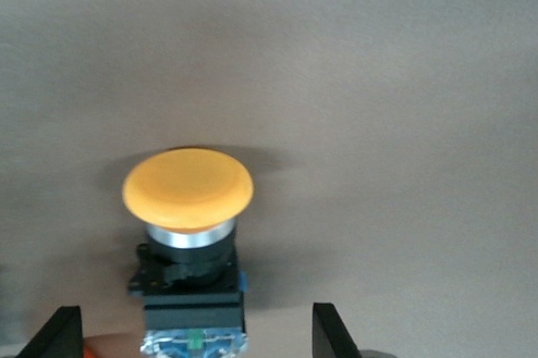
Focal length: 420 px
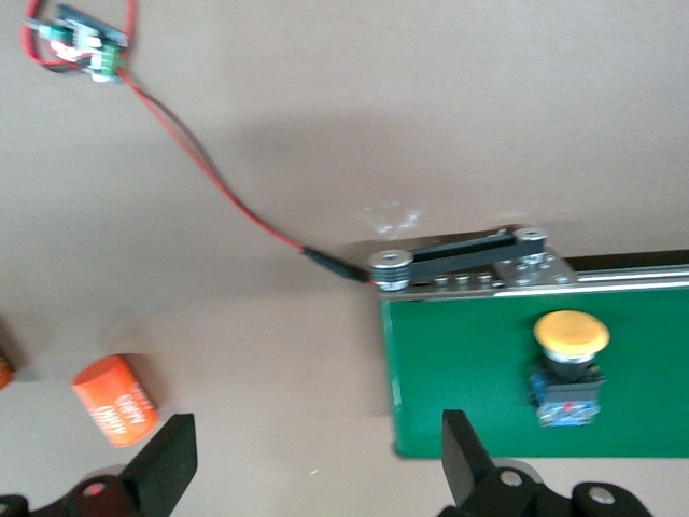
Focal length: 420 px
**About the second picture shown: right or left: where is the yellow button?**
right

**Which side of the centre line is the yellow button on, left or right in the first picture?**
left

